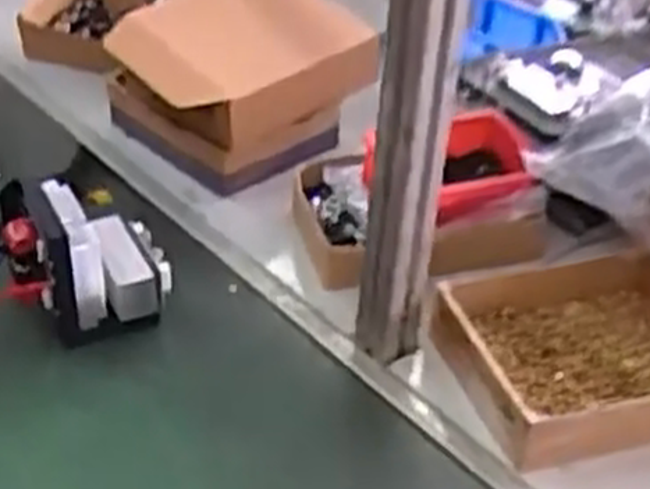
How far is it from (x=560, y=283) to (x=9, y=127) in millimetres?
715

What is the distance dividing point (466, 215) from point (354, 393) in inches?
7.49

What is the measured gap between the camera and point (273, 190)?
3.706 feet

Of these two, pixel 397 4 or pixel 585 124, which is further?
pixel 585 124

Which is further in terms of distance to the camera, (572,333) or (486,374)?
(572,333)

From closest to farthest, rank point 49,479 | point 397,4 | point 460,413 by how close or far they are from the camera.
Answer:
point 397,4 → point 49,479 → point 460,413

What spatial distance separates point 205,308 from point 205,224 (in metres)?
0.122

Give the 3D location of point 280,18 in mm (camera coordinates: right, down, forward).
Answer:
(-49, -237, 1225)

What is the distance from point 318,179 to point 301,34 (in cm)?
19.8

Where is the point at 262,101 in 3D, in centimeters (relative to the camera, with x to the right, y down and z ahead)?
(-6.3, -14.0, 113.1)

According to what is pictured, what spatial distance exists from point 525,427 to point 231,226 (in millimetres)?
404

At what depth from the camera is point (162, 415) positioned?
0.939m

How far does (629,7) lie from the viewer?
1.403 m

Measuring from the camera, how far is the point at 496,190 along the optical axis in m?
1.023

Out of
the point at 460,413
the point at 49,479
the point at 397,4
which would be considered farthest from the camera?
the point at 460,413

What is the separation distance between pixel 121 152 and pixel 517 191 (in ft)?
1.562

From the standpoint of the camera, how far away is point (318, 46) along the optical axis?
122.2 cm

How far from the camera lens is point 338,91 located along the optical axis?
1169mm

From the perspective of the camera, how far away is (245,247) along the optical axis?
3.653 ft

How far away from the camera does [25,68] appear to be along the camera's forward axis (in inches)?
56.19

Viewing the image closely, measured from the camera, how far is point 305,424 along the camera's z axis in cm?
93.2

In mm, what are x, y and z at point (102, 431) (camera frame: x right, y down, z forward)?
(-186, 156, 921)

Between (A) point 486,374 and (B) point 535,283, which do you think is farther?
(B) point 535,283
